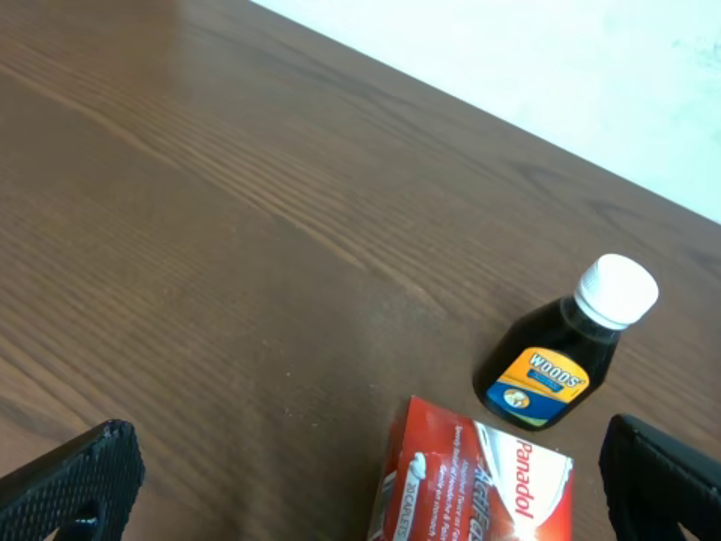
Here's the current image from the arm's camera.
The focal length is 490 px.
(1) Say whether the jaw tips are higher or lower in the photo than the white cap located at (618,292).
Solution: lower
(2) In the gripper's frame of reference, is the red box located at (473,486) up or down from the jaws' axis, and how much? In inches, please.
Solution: down 4.2 inches
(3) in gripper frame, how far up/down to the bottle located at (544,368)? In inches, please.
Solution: down 3.2 inches
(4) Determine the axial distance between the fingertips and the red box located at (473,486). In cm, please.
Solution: 8.0 centimeters
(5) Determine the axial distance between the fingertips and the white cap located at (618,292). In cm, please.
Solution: 11.7 centimeters
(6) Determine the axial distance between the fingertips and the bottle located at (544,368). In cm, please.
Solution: 13.0 centimeters
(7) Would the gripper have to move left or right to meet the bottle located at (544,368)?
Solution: right
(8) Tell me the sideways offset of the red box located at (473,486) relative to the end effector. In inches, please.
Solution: right 2.0 inches
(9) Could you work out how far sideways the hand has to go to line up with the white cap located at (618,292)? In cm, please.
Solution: right 11.4 centimeters
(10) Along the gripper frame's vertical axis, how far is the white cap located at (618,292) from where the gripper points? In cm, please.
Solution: down 3.0 centimeters
